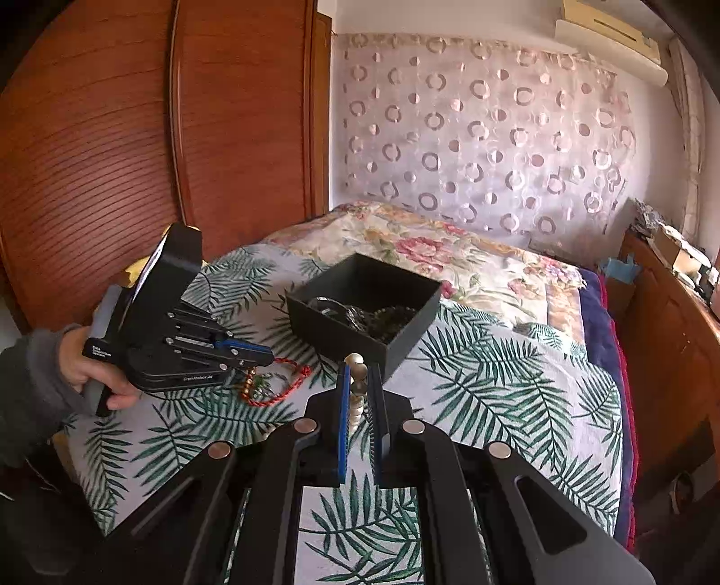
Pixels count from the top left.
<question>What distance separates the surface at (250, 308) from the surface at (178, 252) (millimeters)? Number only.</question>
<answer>213</answer>
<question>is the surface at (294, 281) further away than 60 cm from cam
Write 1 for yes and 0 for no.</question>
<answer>0</answer>
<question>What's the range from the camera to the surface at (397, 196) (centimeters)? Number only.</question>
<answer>212.0</answer>
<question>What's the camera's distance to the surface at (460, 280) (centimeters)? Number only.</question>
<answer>96.5</answer>
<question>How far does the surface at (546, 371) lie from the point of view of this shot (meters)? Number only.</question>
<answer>0.269</answer>
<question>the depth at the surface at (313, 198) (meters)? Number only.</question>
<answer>1.437</answer>
